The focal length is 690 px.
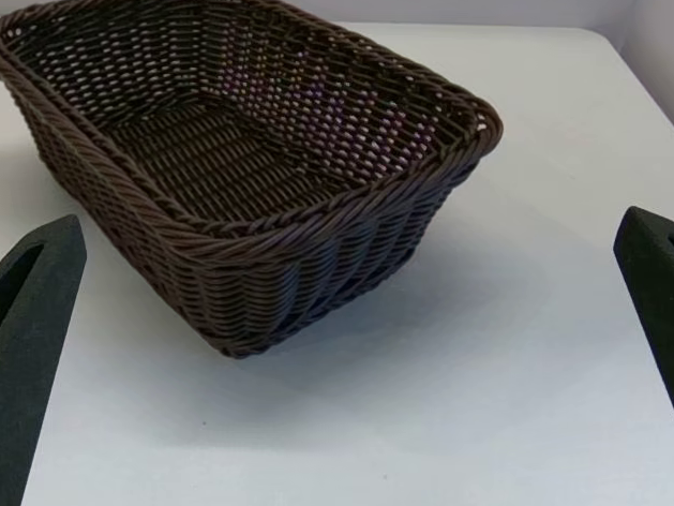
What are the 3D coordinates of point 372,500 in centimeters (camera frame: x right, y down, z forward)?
(1.4, 10.1, 28.3)

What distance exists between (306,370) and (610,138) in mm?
327

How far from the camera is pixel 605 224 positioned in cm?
44.5

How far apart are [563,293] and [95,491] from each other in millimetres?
262

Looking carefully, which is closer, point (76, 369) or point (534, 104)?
point (76, 369)

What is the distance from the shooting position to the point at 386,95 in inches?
15.66

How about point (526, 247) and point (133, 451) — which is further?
point (526, 247)

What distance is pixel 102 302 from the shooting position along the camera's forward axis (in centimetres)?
36.2

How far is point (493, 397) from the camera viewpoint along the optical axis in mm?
329

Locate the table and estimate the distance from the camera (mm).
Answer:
[349, 473], 292 mm

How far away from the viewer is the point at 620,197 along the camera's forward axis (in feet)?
1.54

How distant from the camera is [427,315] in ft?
1.21

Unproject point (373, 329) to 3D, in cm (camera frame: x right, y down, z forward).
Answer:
(1.8, 4.0, 35.9)

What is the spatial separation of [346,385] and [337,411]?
0.054 feet

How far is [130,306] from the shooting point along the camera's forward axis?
1.186ft

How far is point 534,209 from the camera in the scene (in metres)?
0.45

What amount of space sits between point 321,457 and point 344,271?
8.4cm
